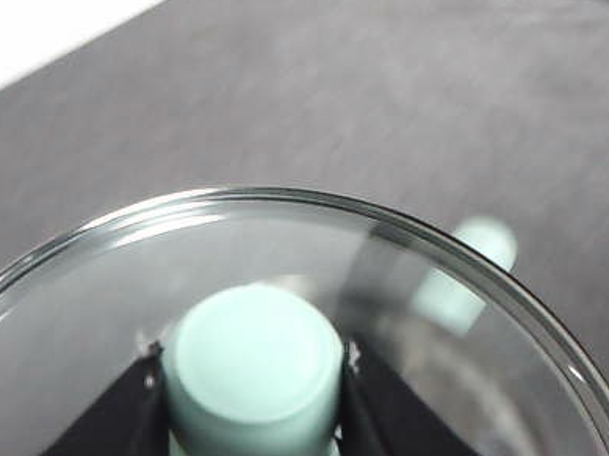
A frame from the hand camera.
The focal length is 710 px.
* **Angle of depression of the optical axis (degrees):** 46°
